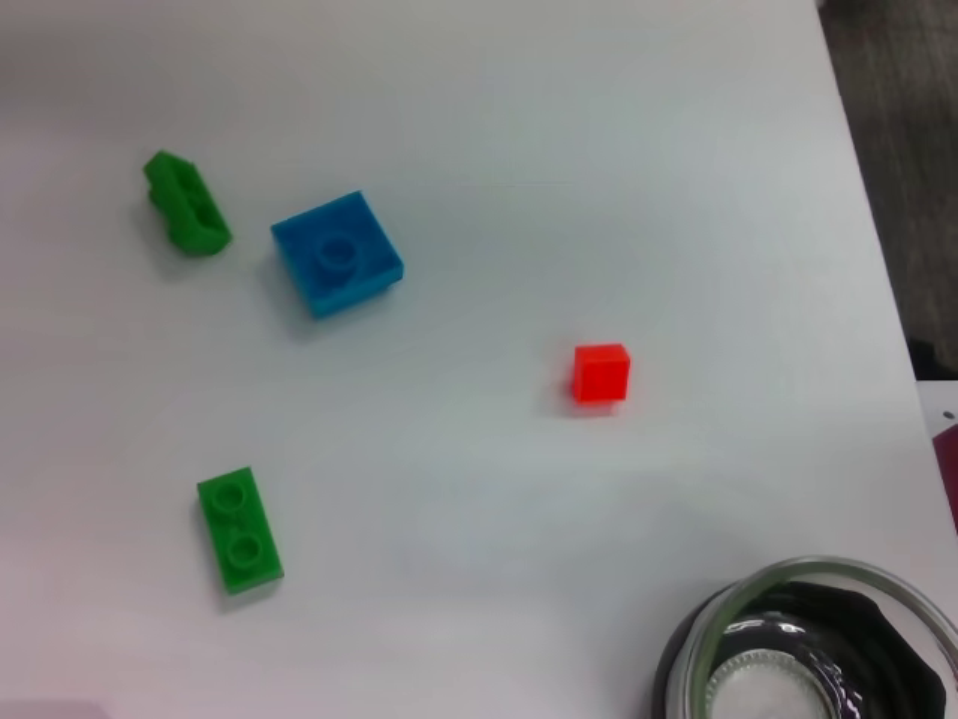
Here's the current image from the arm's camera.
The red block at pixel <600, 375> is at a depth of 27.9 cm.
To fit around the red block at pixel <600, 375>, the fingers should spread 1.6 cm.
